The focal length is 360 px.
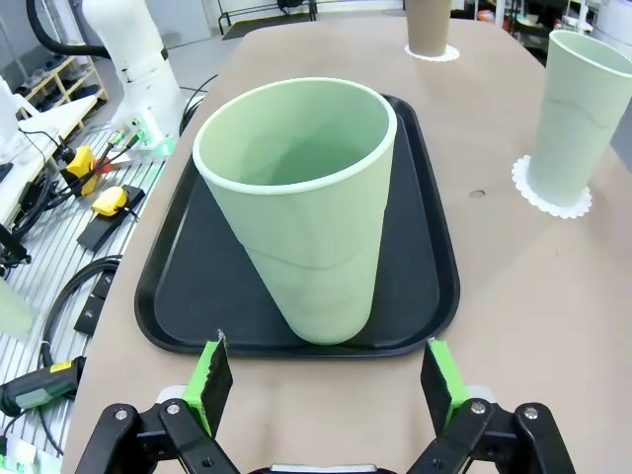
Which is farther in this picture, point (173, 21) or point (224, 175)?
point (173, 21)

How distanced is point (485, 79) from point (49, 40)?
77.6cm

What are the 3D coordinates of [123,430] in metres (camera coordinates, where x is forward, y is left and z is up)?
(0.080, 0.054, -0.051)

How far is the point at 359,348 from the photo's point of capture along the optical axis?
0.241m

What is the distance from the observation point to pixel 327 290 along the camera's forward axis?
0.585 feet

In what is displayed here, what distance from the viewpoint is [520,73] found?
479mm

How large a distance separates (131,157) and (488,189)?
670 millimetres

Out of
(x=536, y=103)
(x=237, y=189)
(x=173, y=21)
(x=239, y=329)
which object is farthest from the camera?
(x=173, y=21)

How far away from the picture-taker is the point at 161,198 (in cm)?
37.1

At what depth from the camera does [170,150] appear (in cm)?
68.4

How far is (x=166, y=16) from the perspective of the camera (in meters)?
3.038

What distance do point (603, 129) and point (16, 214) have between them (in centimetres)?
99.7

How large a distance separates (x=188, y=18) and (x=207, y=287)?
394.3cm

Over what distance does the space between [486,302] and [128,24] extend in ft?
2.226

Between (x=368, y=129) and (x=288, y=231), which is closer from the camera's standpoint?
(x=288, y=231)

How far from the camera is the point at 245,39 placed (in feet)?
2.252

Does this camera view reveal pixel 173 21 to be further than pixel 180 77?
Yes

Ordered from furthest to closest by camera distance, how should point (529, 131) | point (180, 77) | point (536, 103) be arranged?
point (180, 77) > point (536, 103) > point (529, 131)

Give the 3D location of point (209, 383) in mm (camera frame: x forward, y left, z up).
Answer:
(110, 36, -46)

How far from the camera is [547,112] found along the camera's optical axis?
25.4cm

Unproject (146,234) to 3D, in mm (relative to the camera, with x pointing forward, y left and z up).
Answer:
(341, 177, 13)

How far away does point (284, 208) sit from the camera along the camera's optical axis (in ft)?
0.404

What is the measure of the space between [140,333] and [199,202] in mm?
150
